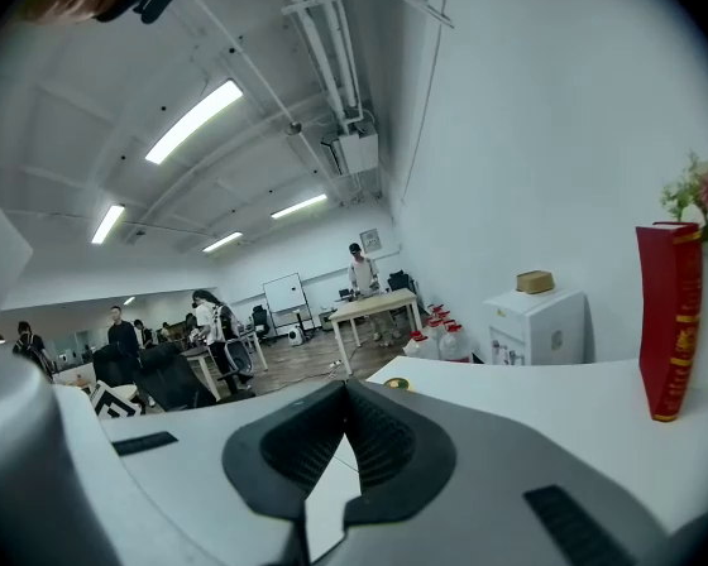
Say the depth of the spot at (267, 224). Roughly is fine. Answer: roughly 479 cm
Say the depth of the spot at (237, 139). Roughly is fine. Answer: roughly 207 cm
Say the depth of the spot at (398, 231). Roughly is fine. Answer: roughly 415 cm
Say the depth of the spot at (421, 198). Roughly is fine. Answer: roughly 203 cm
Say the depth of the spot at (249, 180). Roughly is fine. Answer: roughly 306 cm
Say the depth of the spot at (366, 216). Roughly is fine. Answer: roughly 470 cm
